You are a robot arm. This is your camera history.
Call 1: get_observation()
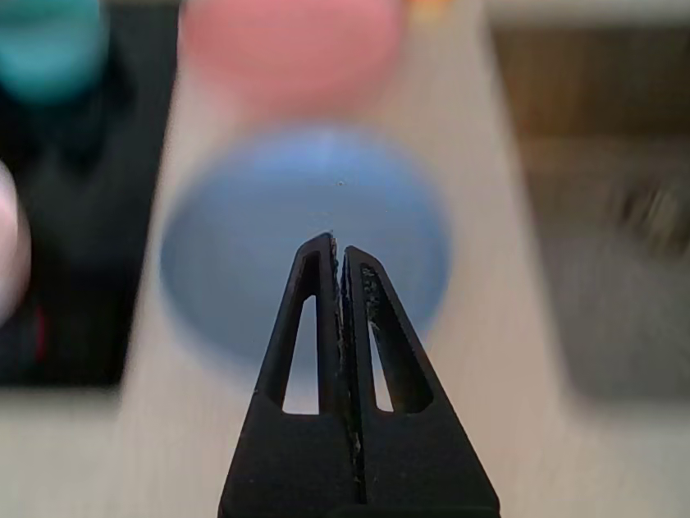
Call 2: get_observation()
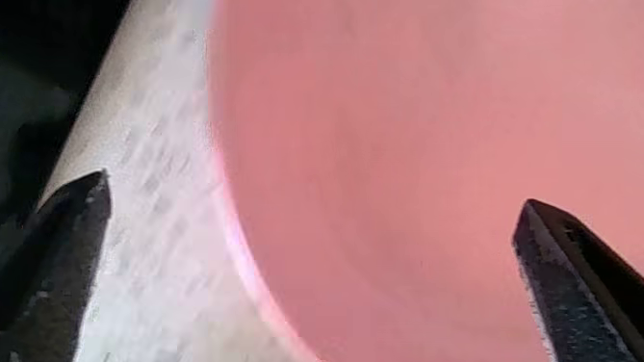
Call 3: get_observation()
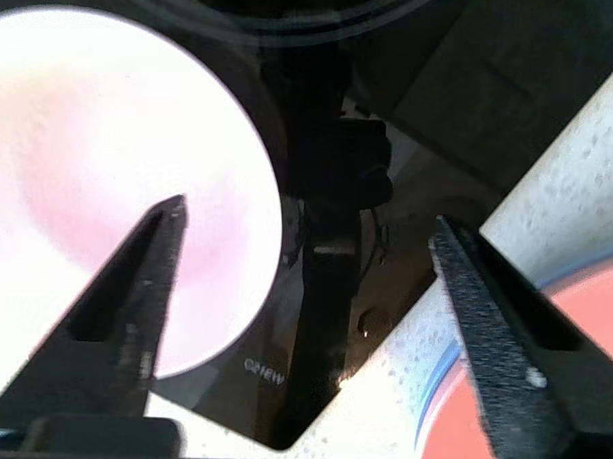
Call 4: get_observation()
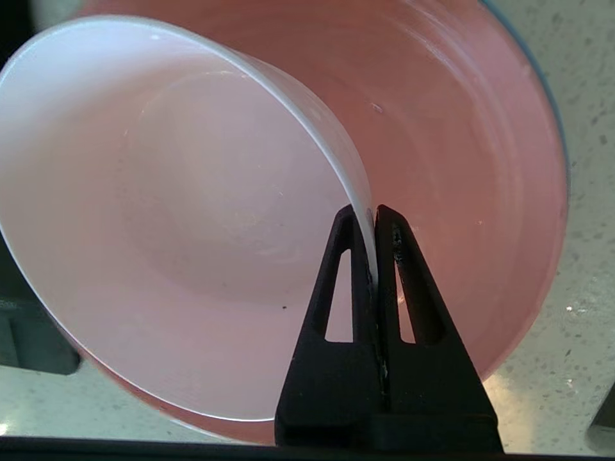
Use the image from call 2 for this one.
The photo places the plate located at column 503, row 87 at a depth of 18.2 centimetres.
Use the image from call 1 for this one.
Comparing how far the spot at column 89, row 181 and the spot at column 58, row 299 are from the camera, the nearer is the spot at column 58, row 299.
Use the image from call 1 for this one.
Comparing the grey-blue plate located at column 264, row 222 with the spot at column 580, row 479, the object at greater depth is the grey-blue plate located at column 264, row 222.
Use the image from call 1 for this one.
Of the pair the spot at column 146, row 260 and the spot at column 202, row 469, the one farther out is the spot at column 146, row 260.
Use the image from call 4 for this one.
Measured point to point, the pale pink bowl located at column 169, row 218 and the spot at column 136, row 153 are 3.2 centimetres apart.
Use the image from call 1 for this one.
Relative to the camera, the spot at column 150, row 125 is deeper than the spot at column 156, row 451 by 14.5 centimetres.
